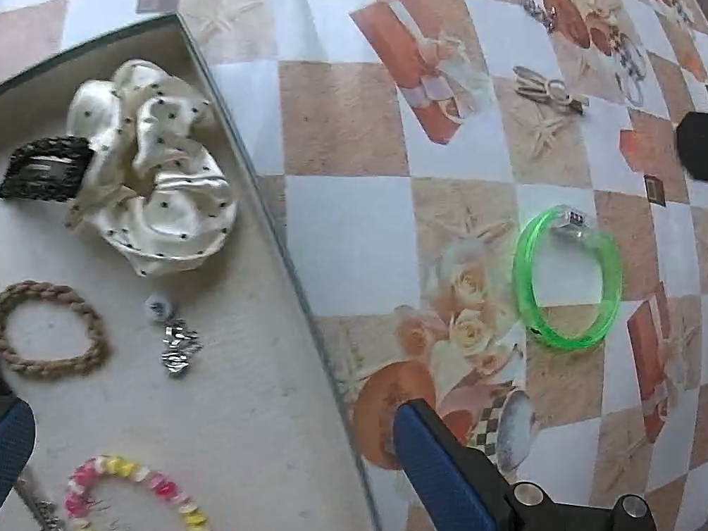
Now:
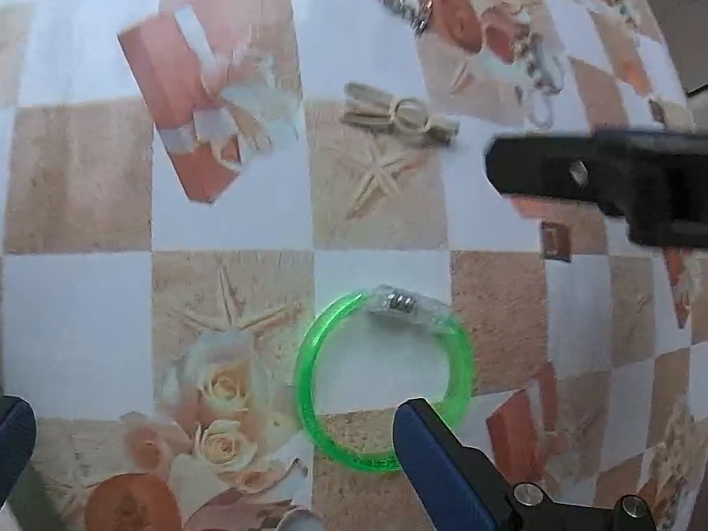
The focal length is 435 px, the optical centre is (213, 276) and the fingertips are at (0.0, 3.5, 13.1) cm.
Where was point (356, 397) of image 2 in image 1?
[549, 295]
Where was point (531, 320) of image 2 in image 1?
[646, 248]
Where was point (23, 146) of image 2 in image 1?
[290, 90]
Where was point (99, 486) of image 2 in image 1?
[371, 377]
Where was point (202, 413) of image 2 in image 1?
[454, 304]
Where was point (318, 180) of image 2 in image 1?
[509, 134]
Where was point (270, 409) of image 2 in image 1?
[498, 301]
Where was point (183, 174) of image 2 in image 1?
[423, 122]
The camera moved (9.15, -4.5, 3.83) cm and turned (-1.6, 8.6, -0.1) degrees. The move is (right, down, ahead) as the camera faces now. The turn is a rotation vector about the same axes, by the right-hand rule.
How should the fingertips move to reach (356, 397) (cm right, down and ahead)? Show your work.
Same point in image 1: (549, 295)
Lens distortion: noticeable, but triangulation still works here
Without the rotation = (549, 295) rotated by (1.6, -8.6, 0.1) degrees = (455, 282)
Disparity in y = 282 − 397 = -115 px
Pixels from centre = 282 − 276 = 6 px
Depth = (focal length × move down − pixels from centre × move ahead) / disparity = (435 × (-4.5) − 6 × 3.83) / (-115) = (-1957.5 − 22.98) / (-115) = -1980.48 / (-115) = 17.2 cm
Right of the camera ≈ 6.1 cm
Down from the camera ≈ 5.1 cm
From the fingertips = (right, down, depth) − fingertips = (6.1, 5.1, 17.2) − (0.0, 3.5, 13.1) = (6.1, 1.6, 4.1) cm
Between the fingers? no
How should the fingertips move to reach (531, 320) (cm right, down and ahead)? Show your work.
Same point in image 1: (646, 248)
Lens distortion: too large to triangulate
Estimated depth ≈ 17.2 cm
Right of the camera ≈ 15.7 cm
Down from the camera ≈ 2.2 cm
From the fingertips = (right, down, depth) − fingertips = (15.7, 2.2, 17.2) − (0.0, 3.5, 13.1) = (15.7, -1.3, 4.1) cm
Between the fingers? no
